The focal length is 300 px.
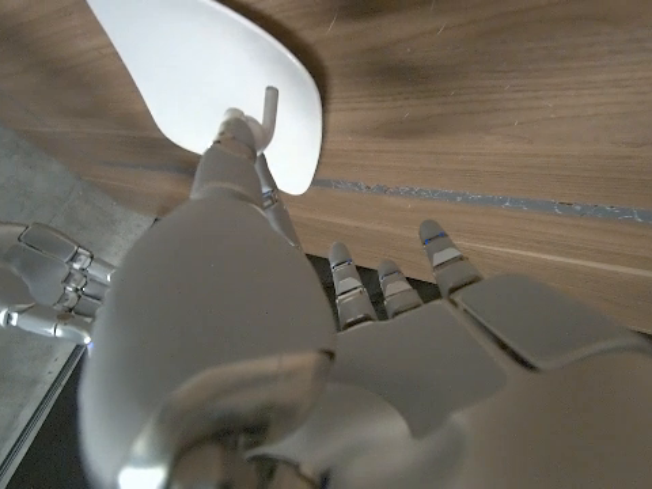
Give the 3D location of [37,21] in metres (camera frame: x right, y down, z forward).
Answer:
(-0.314, -0.223, 0.335)

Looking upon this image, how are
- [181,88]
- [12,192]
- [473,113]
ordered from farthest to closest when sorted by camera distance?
[12,192] > [181,88] > [473,113]

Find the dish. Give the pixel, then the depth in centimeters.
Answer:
(204, 61), 27.4 centimeters

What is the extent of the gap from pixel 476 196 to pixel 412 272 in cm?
25.1

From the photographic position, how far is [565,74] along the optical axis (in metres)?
0.188

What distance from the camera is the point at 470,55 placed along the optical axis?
20.0 cm

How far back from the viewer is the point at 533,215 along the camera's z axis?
304 mm

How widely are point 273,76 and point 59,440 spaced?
3.107ft

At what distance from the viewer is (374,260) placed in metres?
0.562

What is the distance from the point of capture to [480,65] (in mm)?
203

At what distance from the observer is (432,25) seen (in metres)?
0.193

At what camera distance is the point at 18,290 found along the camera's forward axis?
0.906ft

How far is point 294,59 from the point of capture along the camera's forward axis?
0.227m

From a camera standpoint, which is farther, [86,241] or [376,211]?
[86,241]

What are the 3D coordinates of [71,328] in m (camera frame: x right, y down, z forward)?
(-0.226, 0.069, 0.267)

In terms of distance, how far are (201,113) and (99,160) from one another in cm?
48.2

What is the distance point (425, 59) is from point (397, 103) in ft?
0.141

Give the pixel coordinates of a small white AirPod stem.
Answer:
[268,103]

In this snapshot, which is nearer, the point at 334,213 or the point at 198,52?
the point at 198,52
